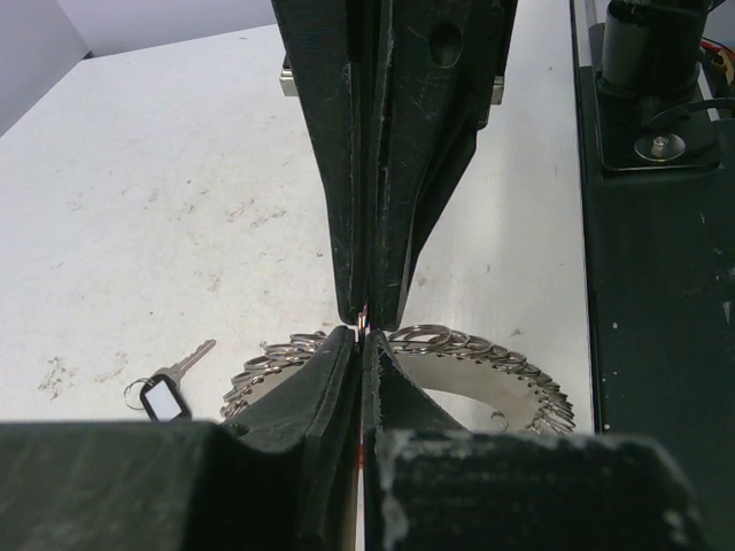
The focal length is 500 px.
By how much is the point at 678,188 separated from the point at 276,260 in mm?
273

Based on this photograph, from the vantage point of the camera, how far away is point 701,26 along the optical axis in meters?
0.318

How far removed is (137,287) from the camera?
1.279 feet

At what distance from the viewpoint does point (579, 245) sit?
0.994 feet

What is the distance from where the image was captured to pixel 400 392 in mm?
92

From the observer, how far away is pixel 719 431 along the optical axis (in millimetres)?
216

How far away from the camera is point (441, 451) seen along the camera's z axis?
3.2cm

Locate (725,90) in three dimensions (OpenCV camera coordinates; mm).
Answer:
(268, -139, 363)

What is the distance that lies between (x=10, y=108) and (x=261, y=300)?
61.6cm

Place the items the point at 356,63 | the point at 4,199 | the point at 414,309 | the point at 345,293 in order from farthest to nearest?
the point at 4,199 > the point at 414,309 > the point at 345,293 > the point at 356,63

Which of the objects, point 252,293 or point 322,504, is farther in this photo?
point 252,293

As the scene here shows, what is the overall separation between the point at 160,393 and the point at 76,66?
67.0 cm

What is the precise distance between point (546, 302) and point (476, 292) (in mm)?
41

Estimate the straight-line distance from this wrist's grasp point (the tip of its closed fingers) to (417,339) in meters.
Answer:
0.024

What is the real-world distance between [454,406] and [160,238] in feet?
0.961

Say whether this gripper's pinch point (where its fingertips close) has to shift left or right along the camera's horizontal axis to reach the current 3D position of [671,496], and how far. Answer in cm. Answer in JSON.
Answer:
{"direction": "right", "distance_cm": 2.0}

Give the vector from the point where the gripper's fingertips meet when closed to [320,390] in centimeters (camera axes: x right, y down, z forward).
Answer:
(-0.7, 0.3, -5.6)

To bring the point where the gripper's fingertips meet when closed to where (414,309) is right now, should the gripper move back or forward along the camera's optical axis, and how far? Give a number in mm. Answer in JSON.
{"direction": "forward", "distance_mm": 157}

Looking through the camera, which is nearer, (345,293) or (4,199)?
(345,293)

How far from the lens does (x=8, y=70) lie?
2.313 feet

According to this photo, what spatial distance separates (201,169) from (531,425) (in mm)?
404

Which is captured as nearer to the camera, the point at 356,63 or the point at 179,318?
the point at 356,63

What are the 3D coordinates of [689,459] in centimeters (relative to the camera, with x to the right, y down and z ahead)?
(14.2, 8.1, 21.3)

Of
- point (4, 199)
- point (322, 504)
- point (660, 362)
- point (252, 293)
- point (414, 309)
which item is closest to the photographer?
point (322, 504)

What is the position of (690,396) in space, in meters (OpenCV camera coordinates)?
(0.153, 0.057, 0.229)

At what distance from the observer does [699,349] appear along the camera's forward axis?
0.242 m

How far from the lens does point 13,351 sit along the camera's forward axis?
1.251 ft
